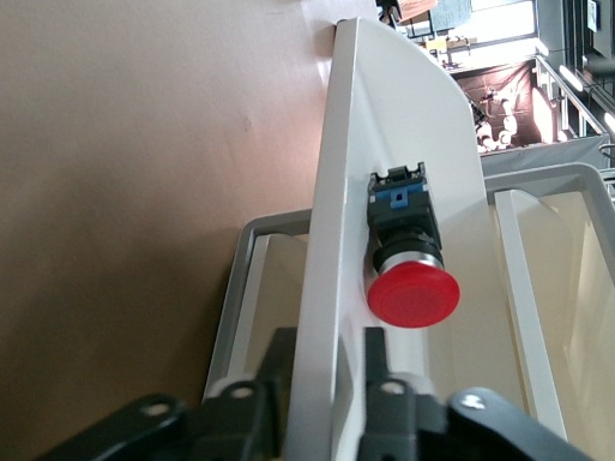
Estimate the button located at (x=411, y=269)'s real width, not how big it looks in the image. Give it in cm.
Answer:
The real-world width of the button located at (x=411, y=269) is close to 3.9 centimeters.
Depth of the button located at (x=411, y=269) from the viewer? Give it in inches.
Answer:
Looking through the camera, the button located at (x=411, y=269) is about 7.7 inches away.
